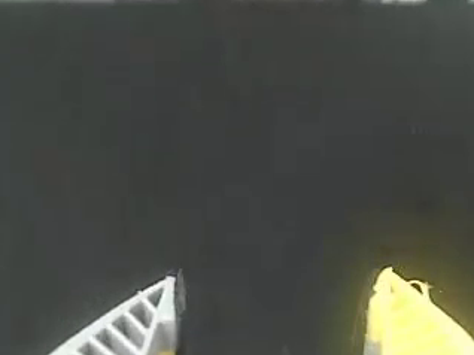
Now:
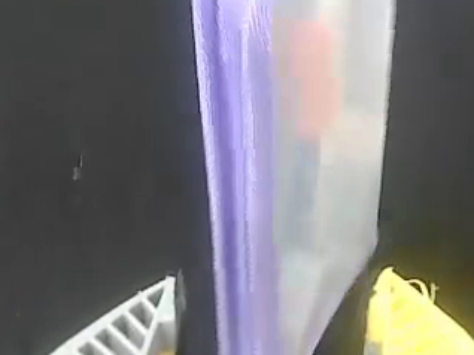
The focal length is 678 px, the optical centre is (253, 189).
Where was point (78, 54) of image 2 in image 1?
[79, 217]
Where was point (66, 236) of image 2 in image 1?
out of view
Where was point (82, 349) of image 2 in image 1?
on the gripper
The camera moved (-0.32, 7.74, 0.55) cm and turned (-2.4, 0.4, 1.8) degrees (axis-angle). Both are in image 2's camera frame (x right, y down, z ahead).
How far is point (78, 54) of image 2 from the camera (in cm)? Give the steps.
In image 1: (79, 217)
Lens distortion: small
Corrected for the turn = (79, 217) rotated by (2.4, -0.4, -1.8) degrees = (75, 194)
Parallax in y = 194 - 54 = 140 px
Pixels from centre = 194 - 189 = 5 px
Depth = (focal length * move down - pixels from centre * move ahead) / parallax = (678 * 7.74 - 5 * 0.55) / 140 = (5247.72 - 2.75) / 140 = 5244.97 / 140 = 37.5 cm
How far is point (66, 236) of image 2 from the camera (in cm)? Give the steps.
In image 1: out of view, so can't triangulate
Depth ~ 33.7 cm
